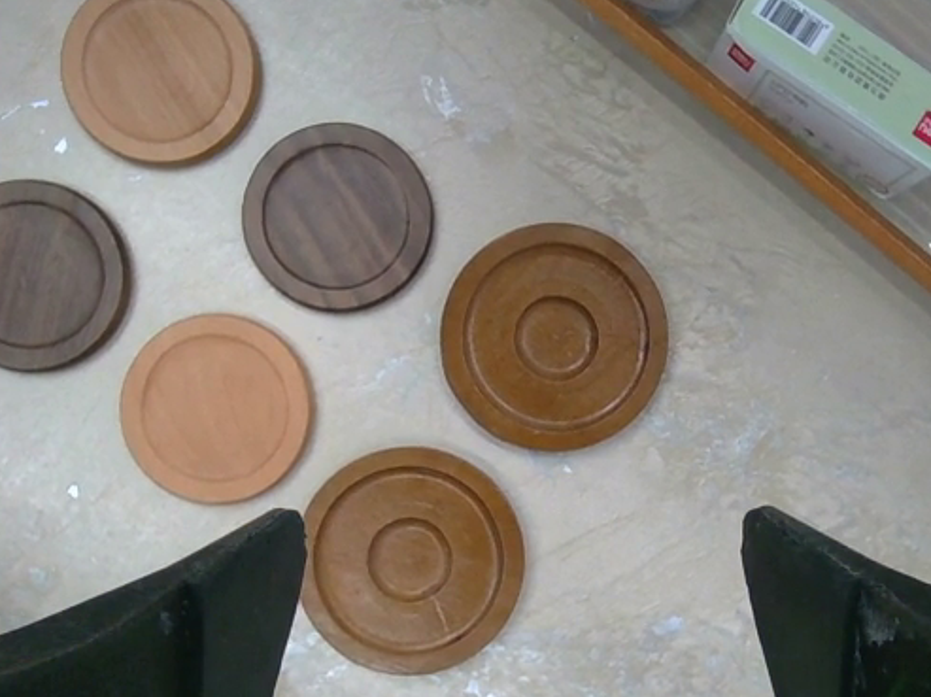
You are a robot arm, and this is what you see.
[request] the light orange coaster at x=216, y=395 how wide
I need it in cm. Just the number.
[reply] 9.0
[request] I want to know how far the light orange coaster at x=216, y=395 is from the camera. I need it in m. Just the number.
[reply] 0.352
